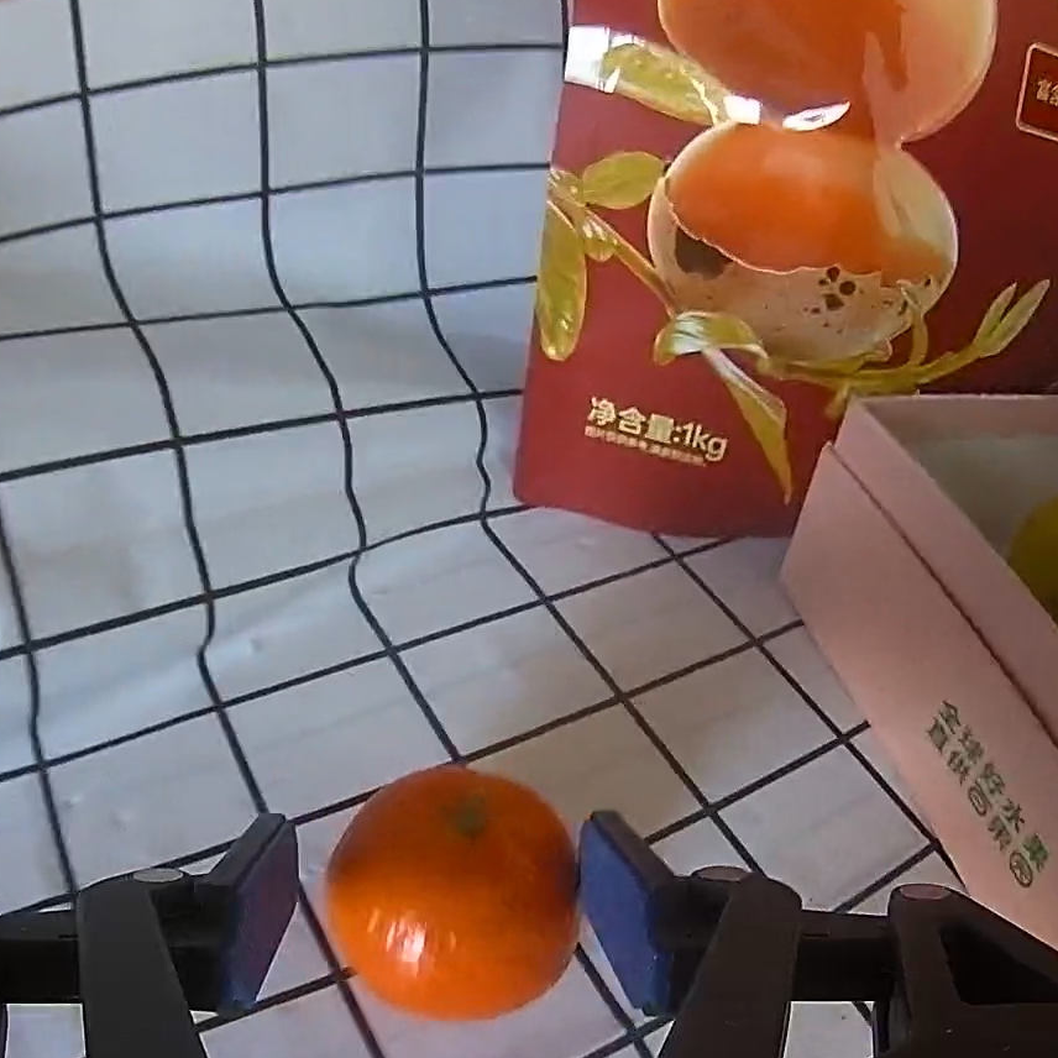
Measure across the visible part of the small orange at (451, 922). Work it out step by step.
Physical size ≈ 4.7 cm
Edges: (451, 766), (451, 1019)
Size in pixels = 1019 − 766 = 253 px
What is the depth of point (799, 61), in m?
0.18
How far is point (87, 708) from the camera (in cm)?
21.4
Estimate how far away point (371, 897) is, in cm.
15.6
